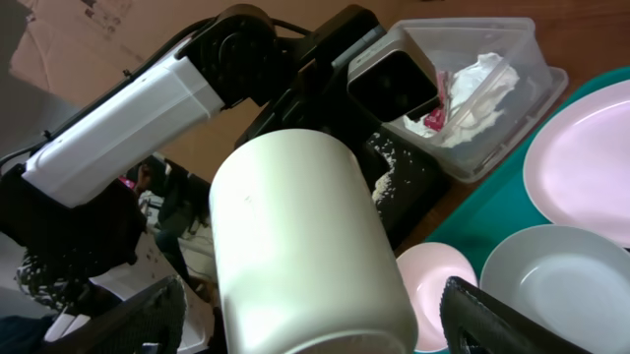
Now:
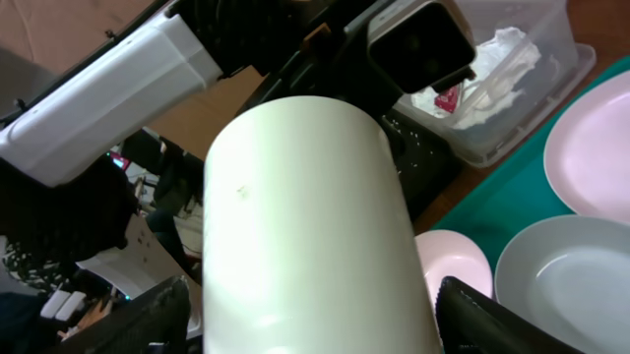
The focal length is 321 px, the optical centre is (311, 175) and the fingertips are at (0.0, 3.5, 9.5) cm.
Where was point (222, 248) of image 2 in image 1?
[231, 245]
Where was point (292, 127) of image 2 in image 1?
[284, 154]
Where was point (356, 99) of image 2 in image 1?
[339, 129]
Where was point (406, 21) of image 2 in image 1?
[377, 64]
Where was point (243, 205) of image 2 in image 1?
[249, 210]
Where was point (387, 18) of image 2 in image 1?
[363, 61]
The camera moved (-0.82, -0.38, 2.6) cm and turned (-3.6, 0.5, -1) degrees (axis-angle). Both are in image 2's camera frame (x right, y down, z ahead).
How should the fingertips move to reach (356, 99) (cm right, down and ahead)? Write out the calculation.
Same point in image 1: (339, 129)
Lens distortion: small
Without the rotation = (339, 129) rotated by (3.6, -0.5, 1) degrees = (337, 109)
Shift in x = 337 − 356 = -19 px
Pixels from centre = 337 − 311 = 26 px
Depth = (focal length × move right − pixels from centre × move ahead) / shift = (321 × (-0.82) − 26 × 2.6) / (-19) = (-263.22 − 67.6) / (-19) = -330.82 / (-19) = 17.4 cm
Right of the camera = (x − centre x) × depth / focal length = (356 − 311) × 17.4 / 321 = 2.4 cm
Down from the camera = (y − centre y) × depth / focal length = (99 − 175) × 17.4 / 321 = -4.1 cm
Offset = (right, down, depth) − fingertips = (2.4, -4.1, 17.4) − (0.0, 3.5, 9.5) = (2.4, -7.6, 7.9) cm
Between the fingers? no
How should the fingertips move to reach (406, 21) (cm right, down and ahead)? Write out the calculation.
Same point in image 1: (377, 64)
Lens distortion: small
Without the rotation = (377, 64) rotated by (3.6, -0.5, 1) degrees = (378, 42)
Shift in x = 378 − 406 = -28 px
Pixels from centre = 378 − 311 = 67 px
Depth = (focal length × move right − pixels from centre × move ahead) / shift = (321 × (-0.82) − 67 × 2.6) / (-28) = (-263.22 − 174.2) / (-28) = -437.42 / (-28) = 15.6 cm
Right of the camera = (x − centre x) × depth / focal length = (406 − 311) × 15.6 / 321 = 4.6 cm
Down from the camera = (y − centre y) × depth / focal length = (21 − 175) × 15.6 / 321 = -7.5 cm
Offset = (right, down, depth) − fingertips = (4.6, -7.5, 15.6) − (0.0, 3.5, 9.5) = (4.6, -11.0, 6.1) cm
Between the fingers? no
